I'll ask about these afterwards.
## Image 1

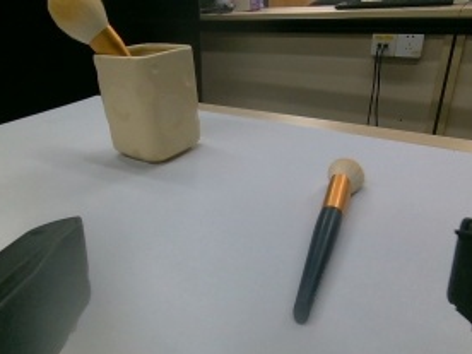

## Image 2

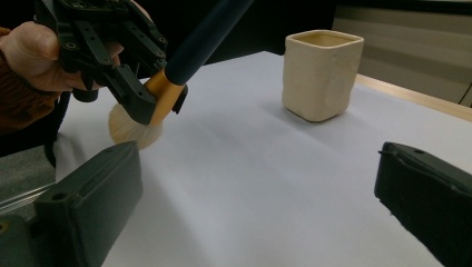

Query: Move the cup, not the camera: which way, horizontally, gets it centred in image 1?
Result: Right.
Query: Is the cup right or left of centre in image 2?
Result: Right.
